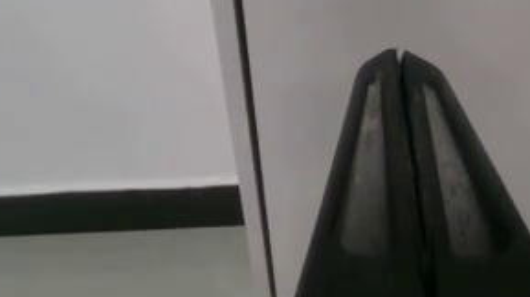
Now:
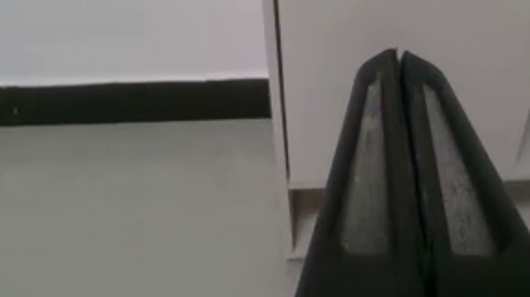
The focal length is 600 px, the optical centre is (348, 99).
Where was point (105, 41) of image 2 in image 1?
[56, 146]
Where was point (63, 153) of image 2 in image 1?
[7, 277]
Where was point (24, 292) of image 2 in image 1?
out of view
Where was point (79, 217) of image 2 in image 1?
out of view
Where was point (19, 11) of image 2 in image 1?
out of view
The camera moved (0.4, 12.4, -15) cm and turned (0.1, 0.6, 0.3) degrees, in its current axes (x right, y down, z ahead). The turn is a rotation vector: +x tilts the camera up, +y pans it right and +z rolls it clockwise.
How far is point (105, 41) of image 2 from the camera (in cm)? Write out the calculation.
Same point in image 1: (56, 146)
Lens distortion: small
With the camera's turn undone = (56, 146) rotated by (-0.1, -0.6, -0.3) degrees = (48, 149)
Disparity in y = 149 − 41 = 108 px
Pixels from centre = 149 − 99 = 50 px
Depth = (focal length × move down − pixels from centre × move ahead) / disparity = (600 × 12.4 − 50 × (-15)) / 108 = (7440 − (-750)) / 108 = 8190 / 108 = 75.8 cm
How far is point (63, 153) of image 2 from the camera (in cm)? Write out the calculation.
Same point in image 1: (7, 277)
Lens distortion: small
With the camera's turn undone = (7, 277) rotated by (-0.1, -0.6, -0.3) degrees = (-1, 281)
Disparity in y = 281 − 153 = 128 px
Pixels from centre = 281 − 99 = 182 px
Depth = (focal length × move down − pixels from centre × move ahead) / disparity = (600 × 12.4 − 182 × (-15)) / 128 = (7440 − (-2730)) / 128 = 10170 / 128 = 79.5 cm
